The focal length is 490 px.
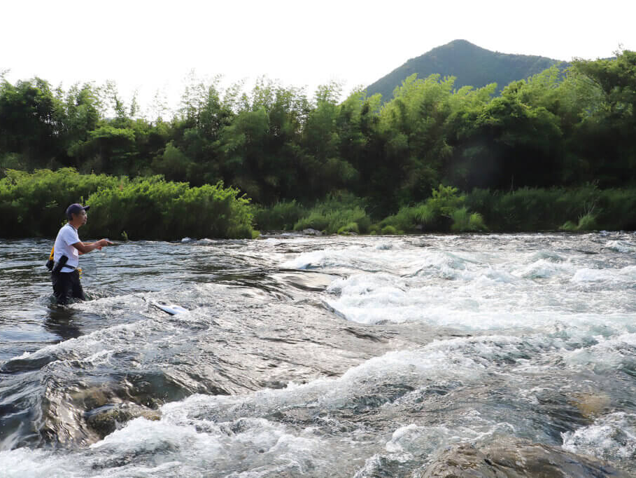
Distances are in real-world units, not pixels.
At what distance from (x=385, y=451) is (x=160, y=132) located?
91.8ft

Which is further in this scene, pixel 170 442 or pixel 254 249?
pixel 254 249

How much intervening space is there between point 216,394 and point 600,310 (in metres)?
4.96

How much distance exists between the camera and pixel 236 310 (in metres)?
6.49

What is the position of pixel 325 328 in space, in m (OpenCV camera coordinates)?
(0.09, 1.05, 5.81)

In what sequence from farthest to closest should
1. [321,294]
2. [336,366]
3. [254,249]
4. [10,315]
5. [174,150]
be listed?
[174,150]
[254,249]
[321,294]
[10,315]
[336,366]

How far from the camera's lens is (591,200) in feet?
77.8

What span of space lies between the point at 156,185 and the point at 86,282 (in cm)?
894

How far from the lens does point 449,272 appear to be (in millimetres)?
9133

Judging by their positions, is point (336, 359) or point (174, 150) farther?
point (174, 150)

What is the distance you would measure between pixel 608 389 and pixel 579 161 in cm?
2734

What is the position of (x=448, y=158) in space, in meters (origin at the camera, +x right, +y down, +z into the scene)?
(7.55, -4.66, 28.23)

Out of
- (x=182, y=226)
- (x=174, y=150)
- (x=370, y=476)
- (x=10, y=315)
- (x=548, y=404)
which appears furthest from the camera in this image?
(x=174, y=150)

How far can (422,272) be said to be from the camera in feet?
30.6

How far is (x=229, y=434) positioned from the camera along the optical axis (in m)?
3.23

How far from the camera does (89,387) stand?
3819 millimetres

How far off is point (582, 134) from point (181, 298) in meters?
27.4

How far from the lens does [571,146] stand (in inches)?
1098

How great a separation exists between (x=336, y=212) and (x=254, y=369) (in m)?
18.4

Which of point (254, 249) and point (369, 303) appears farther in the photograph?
point (254, 249)

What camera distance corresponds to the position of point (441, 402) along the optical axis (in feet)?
11.9

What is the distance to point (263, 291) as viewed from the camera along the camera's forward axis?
303 inches

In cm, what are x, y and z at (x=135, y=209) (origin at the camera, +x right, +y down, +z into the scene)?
(-597, -95, 1627)
